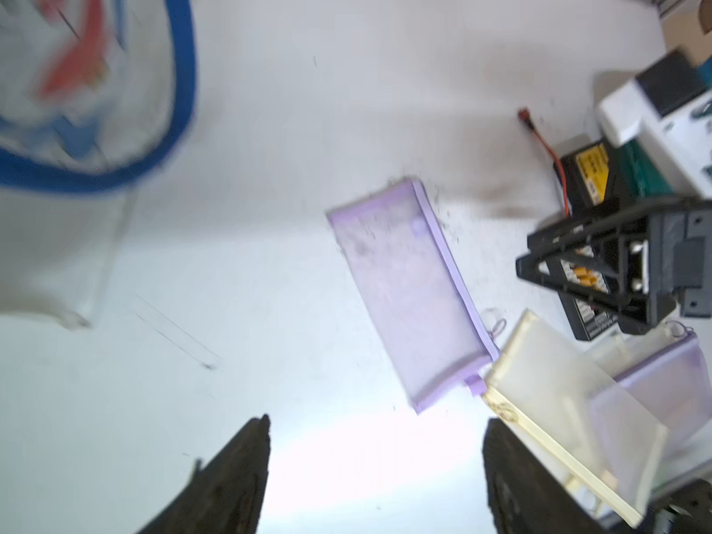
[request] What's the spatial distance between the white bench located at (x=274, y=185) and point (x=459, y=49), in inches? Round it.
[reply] Roughly 12 in
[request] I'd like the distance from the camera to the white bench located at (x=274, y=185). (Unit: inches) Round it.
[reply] Roughly 12 in
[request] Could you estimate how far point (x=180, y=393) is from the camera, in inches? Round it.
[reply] Roughly 11 in
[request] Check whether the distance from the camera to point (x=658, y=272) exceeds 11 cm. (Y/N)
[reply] Y
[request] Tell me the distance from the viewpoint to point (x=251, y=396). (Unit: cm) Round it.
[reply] Roughly 28 cm
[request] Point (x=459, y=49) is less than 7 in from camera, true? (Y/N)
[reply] N
